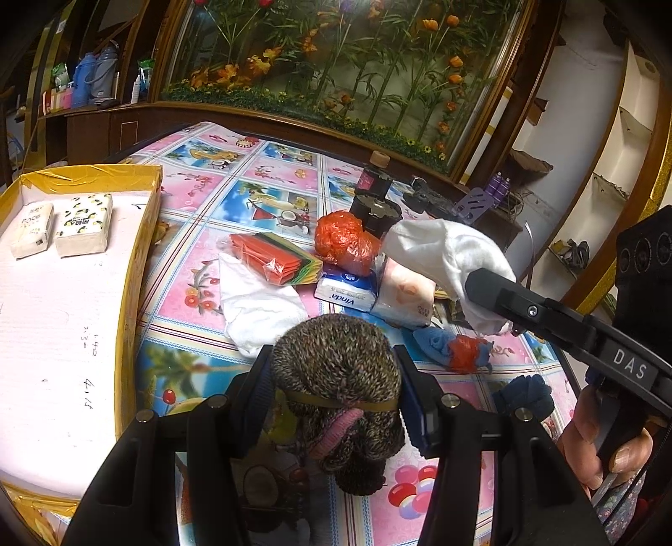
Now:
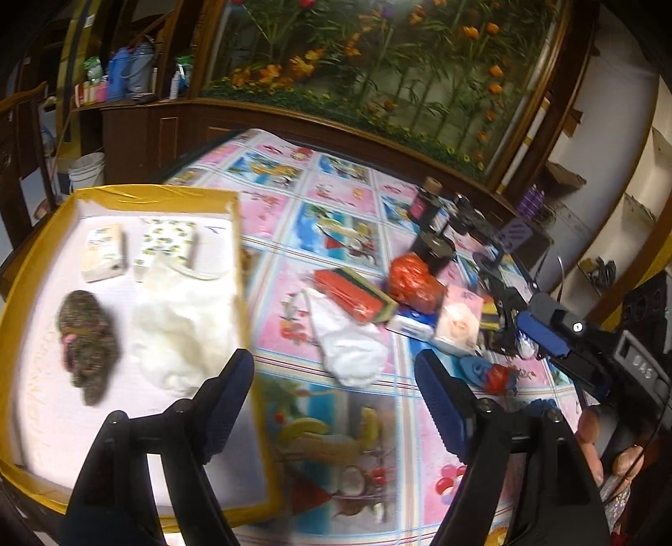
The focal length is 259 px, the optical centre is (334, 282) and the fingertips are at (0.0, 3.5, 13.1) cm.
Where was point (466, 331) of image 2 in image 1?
[417, 296]
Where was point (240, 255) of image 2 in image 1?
[156, 225]
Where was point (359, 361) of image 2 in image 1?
[261, 323]
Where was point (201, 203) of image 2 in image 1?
[127, 180]
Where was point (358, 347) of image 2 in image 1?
[263, 308]
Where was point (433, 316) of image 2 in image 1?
[373, 280]
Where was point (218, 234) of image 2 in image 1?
[140, 209]
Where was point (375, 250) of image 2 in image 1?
[311, 220]
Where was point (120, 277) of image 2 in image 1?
[45, 252]
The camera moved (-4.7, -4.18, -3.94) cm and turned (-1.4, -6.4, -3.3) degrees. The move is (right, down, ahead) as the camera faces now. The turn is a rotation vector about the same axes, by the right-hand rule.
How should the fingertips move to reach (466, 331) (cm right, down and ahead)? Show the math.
Match in image 1: (417, 296)
Lens distortion: too large to triangulate
Depth by eye ≈ 25.8 cm
Right of the camera ≈ 14.7 cm
Down from the camera ≈ 5.5 cm
Offset = (right, down, depth) - fingertips = (14.7, 5.5, 25.8) - (0.0, 3.5, 13.1) = (14.7, 2.0, 12.7) cm
Between the fingers? no
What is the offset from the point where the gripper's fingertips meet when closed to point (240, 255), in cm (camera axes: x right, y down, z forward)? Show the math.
Match in image 1: (156, 225)
Lens distortion: too large to triangulate
Depth by eye ≈ 22.0 cm
Right of the camera ≈ -8.5 cm
Down from the camera ≈ -2.5 cm
Offset = (right, down, depth) - fingertips = (-8.5, -2.5, 22.0) - (0.0, 3.5, 13.1) = (-8.5, -6.0, 8.9) cm
Between the fingers? no
